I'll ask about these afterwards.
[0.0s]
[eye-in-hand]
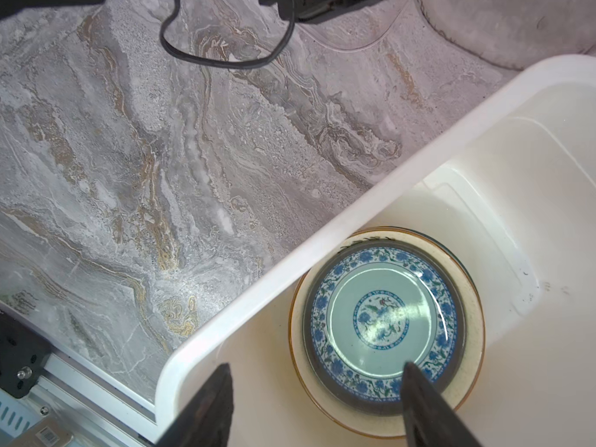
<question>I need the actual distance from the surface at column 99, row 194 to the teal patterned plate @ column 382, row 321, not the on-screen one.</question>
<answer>approximately 365 mm</answer>
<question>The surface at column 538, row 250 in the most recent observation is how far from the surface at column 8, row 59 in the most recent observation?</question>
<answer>approximately 668 mm</answer>
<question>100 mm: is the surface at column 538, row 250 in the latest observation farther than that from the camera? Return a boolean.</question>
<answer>true</answer>
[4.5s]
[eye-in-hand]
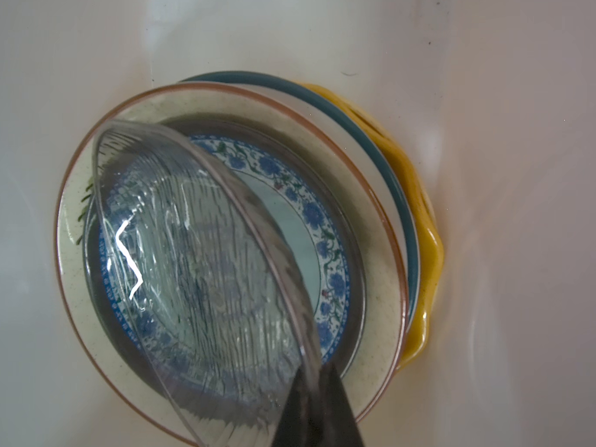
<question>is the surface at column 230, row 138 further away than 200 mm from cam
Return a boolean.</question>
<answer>false</answer>
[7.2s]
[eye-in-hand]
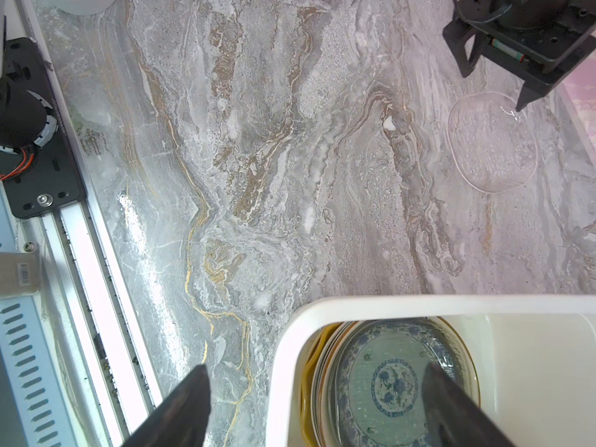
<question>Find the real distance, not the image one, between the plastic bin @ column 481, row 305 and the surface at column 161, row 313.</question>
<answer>approximately 328 mm</answer>
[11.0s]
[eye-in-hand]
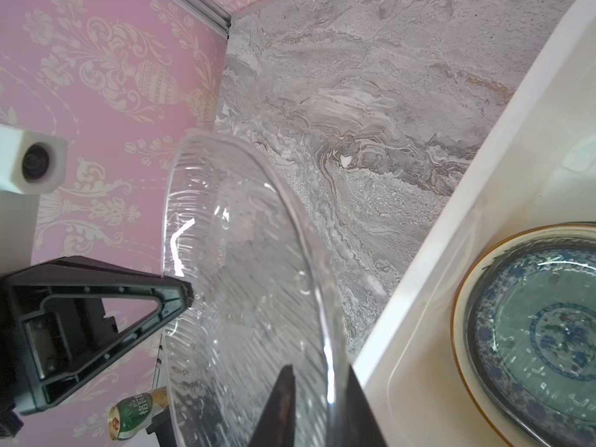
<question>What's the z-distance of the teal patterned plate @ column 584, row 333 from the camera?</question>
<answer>approximately 220 mm</answer>
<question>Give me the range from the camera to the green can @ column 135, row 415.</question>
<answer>approximately 579 mm</answer>
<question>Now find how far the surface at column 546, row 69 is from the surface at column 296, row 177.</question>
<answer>approximately 380 mm</answer>
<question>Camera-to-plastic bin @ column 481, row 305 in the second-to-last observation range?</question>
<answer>approximately 208 mm</answer>
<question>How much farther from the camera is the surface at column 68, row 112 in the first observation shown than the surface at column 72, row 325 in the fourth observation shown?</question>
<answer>213 mm</answer>
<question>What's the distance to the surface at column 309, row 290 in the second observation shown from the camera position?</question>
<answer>approximately 151 mm</answer>
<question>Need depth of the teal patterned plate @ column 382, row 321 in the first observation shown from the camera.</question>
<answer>approximately 285 mm</answer>
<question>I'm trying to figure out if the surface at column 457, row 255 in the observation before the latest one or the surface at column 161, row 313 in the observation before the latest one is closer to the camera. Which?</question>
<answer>the surface at column 161, row 313 in the observation before the latest one</answer>
